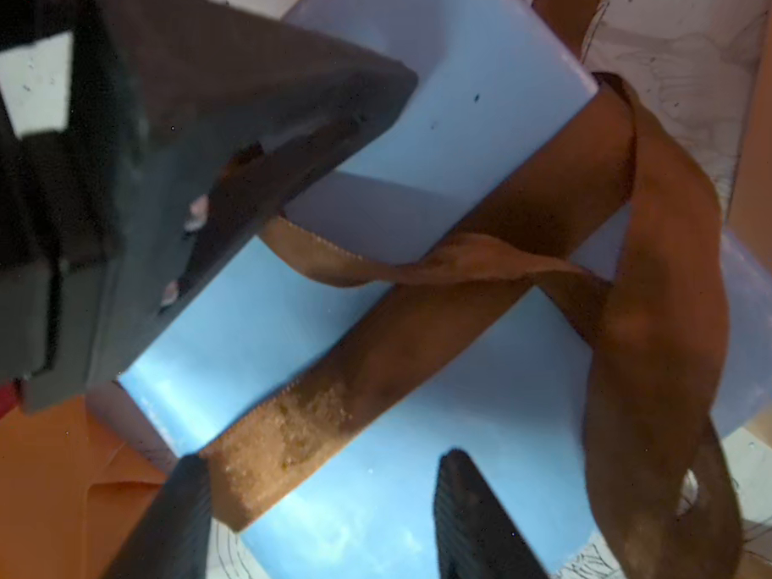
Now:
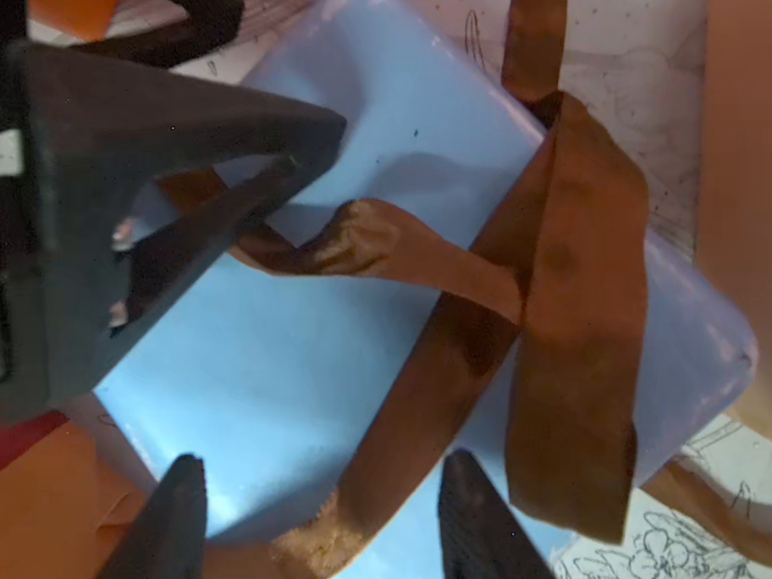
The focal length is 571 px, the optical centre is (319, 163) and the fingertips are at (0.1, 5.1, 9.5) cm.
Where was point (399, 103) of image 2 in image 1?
[466, 63]
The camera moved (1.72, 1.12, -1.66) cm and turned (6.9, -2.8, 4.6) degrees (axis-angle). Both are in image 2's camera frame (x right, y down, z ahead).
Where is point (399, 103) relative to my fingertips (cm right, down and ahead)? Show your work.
Same point in image 1: (466, 63)
Lens distortion: small
Without the rotation = (466, 63) rotated by (-6.9, 2.8, -4.6) degrees = (488, 119)
Parallax in x = 488 - 399 = 89 px
Pixels from centre = 488 - 319 = 169 px
Depth = (focal length × move right - pixels from centre × move ahead) / parallax = (571 × 1.72 - 169 × (-1.66)) / 89 = (982.12 - (-280.54)) / 89 = 1262.66 / 89 = 14.2 cm
Right of the camera = (x - centre x) × depth / focal length = (399 - 319) × 14.2 / 571 = 2.0 cm
Down from the camera = (y - centre y) × depth / focal length = (103 - 163) × 14.2 / 571 = -1.5 cm
From the fingertips = (right, down, depth) - fingertips = (2.0, -1.5, 14.2) - (0.1, 5.1, 9.5) = (1.9, -6.6, 4.7) cm
Between the fingers? no
